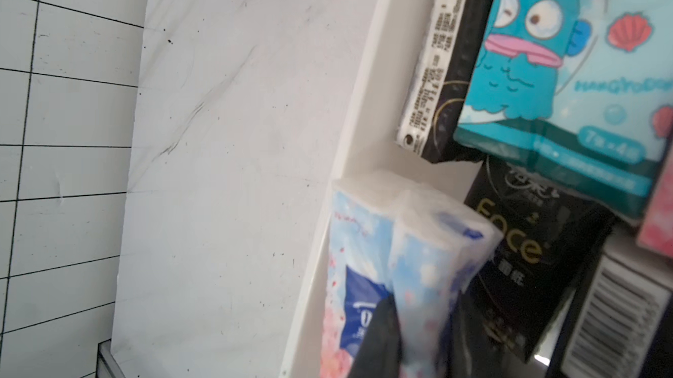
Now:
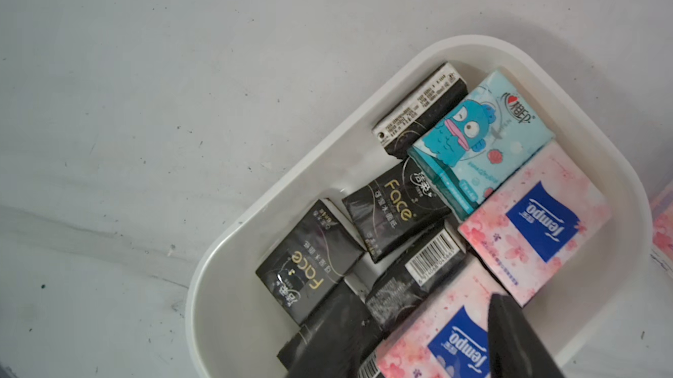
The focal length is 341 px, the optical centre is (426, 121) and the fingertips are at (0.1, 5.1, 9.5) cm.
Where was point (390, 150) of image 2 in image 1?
[433, 154]
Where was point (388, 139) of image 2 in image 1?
[420, 138]
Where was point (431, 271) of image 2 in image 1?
[627, 368]
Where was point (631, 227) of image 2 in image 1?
out of view
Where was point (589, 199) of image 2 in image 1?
out of view
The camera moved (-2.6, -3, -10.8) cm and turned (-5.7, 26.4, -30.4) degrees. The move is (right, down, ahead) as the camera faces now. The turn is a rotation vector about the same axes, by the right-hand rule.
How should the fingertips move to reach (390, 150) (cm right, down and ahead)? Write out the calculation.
Match in image 1: (433, 154)
Lens distortion: small
Corrected for the turn = (433, 154) rotated by (5.7, -26.4, 30.4) degrees = (263, 77)
Parallax in x = 263 - 390 = -127 px
Pixels from centre = 263 - 426 = -163 px
Depth = (focal length * move right - pixels from centre * move ahead) / parallax = (341 * (-2.6) - (-163) * (-10.8)) / (-127) = (-886.6 - 1760.4) / (-127) = -2647 / (-127) = 20.8 cm
Right of the camera = (x - centre x) * depth / focal length = (390 - 426) * 20.8 / 341 = -2.2 cm
Down from the camera = (y - centre y) * depth / focal length = (150 - 121) * 20.8 / 341 = 1.8 cm
Offset = (right, down, depth) - fingertips = (-2.2, 1.8, 20.8) - (0.1, 5.1, 9.5) = (-2.3, -3.3, 11.3) cm
Between the fingers? no
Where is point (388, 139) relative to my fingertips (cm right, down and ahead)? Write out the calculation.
Match in image 1: (420, 138)
Lens distortion: small
Corrected for the turn = (420, 138) rotated by (5.7, -26.4, 30.4) degrees = (258, 54)
Parallax in x = 258 - 388 = -130 px
Pixels from centre = 258 - 426 = -168 px
Depth = (focal length * move right - pixels from centre * move ahead) / parallax = (341 * (-2.6) - (-168) * (-10.8)) / (-130) = (-886.6 - 1814.4) / (-130) = -2701 / (-130) = 20.8 cm
Right of the camera = (x - centre x) * depth / focal length = (388 - 426) * 20.8 / 341 = -2.3 cm
Down from the camera = (y - centre y) * depth / focal length = (139 - 121) * 20.8 / 341 = 1.1 cm
Offset = (right, down, depth) - fingertips = (-2.3, 1.1, 20.8) - (0.1, 5.1, 9.5) = (-2.4, -4.0, 11.3) cm
Between the fingers? no
